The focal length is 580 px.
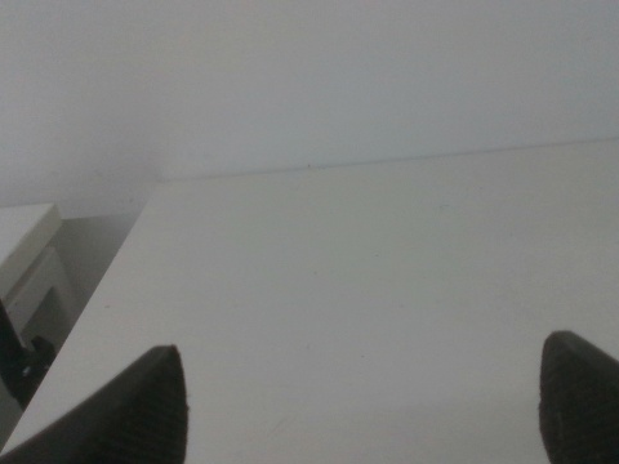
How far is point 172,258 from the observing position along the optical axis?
50.6 cm

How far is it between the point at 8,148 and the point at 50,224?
0.328 ft

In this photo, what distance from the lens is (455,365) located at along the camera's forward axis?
0.34 metres

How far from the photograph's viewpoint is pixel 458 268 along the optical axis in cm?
43.1

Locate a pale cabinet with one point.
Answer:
(3,279)

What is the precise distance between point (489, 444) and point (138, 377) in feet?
0.78

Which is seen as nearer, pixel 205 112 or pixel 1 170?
pixel 205 112

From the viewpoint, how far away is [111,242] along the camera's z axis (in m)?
0.69

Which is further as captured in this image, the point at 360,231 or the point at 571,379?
the point at 360,231

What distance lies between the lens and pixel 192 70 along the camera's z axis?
586mm

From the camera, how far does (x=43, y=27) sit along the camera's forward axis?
0.57 metres

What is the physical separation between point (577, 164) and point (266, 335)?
36.4 cm

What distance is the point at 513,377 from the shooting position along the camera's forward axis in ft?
1.07

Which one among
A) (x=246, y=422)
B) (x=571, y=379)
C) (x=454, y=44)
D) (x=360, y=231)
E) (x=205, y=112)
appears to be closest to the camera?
(x=571, y=379)

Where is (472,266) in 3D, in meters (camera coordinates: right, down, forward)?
(0.123, 0.026, 0.431)

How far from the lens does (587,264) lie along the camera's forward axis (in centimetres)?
41.2

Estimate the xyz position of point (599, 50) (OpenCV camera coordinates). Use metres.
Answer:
(0.283, -0.178, 0.555)

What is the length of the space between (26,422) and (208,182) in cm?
33.8
